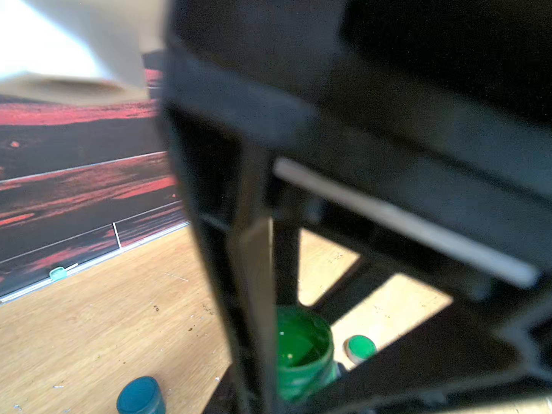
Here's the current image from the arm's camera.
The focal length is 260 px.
Say whether I should move up or down, in my camera's view, to point at the blue jar.
Down
Is the blue jar further left than the gripper is? (Y/N)
Y
How far in front of the tool tip does the blue jar sit along the gripper's axis, ignoring sideways offset? A rough figure will do. Write numbers in words.
Seven centimetres
